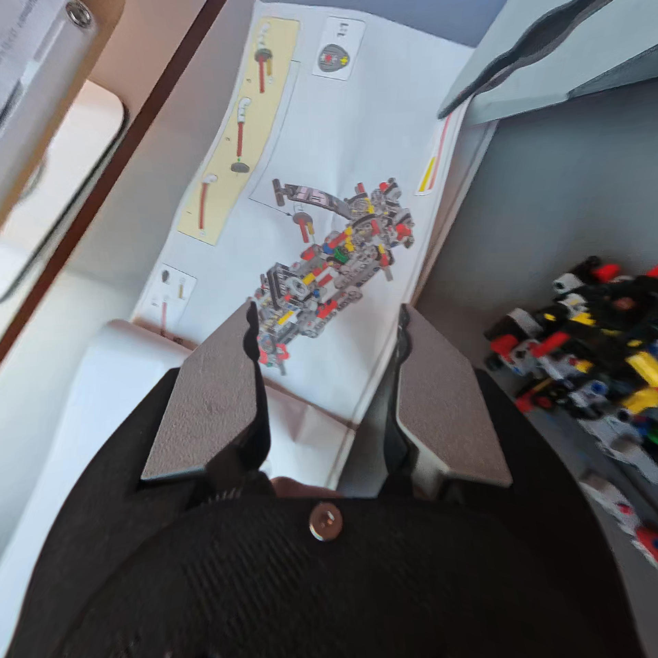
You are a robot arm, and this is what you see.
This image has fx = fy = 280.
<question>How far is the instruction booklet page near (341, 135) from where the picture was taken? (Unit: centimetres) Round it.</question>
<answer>21 cm.</answer>
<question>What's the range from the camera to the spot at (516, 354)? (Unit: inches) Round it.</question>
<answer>6 in.</answer>
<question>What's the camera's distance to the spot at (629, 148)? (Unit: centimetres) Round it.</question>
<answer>17 cm.</answer>
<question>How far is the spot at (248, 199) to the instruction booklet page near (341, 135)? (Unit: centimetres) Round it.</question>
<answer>8 cm.</answer>
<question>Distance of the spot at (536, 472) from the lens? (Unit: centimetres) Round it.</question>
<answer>6 cm.</answer>
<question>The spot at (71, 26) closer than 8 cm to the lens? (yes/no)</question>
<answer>No.</answer>
